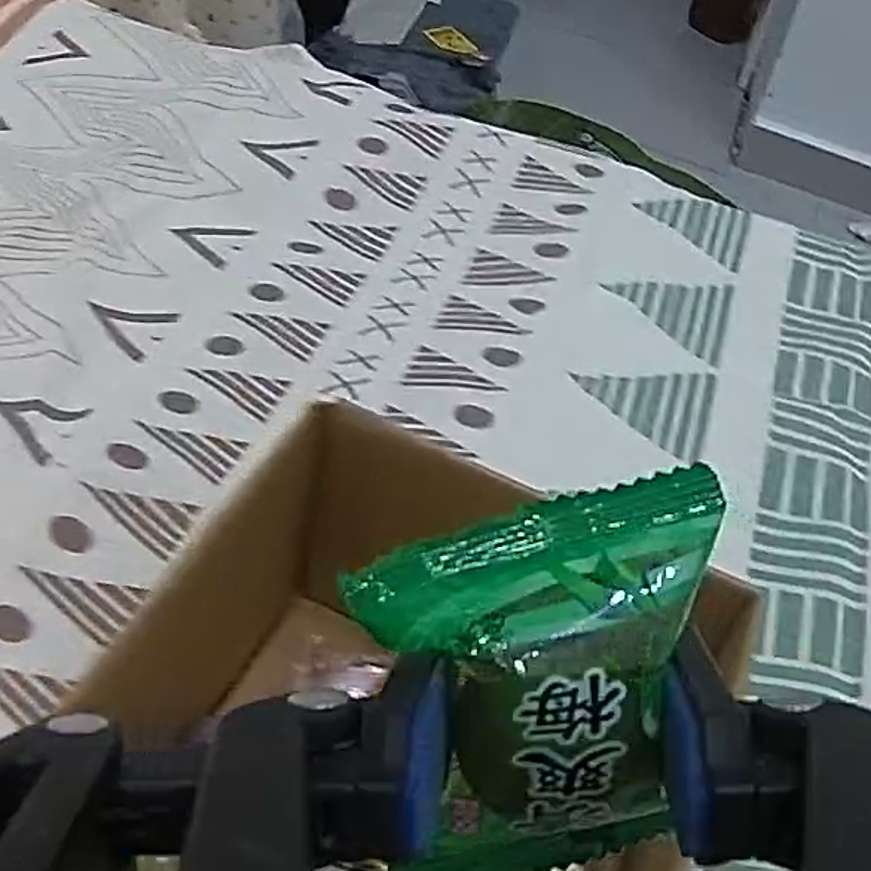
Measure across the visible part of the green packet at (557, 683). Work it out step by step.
Physical size ~ 4.7 cm
Edges: (517, 511), (597, 856)
Apparent size = sqrt((597 - 517)**2 + (856 - 511)**2) = 354 px
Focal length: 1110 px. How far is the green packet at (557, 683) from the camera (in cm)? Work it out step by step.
Distance from the camera = focal length * physical size / apparent size = 1110 * 4.7 / 354 = 14.7 cm
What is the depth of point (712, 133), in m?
1.70
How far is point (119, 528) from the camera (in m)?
0.40
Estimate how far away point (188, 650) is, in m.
0.31
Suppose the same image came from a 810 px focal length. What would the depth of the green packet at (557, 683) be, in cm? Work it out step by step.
Distance from the camera = focal length * physical size / apparent size = 810 * 4.7 / 354 = 10.8 cm
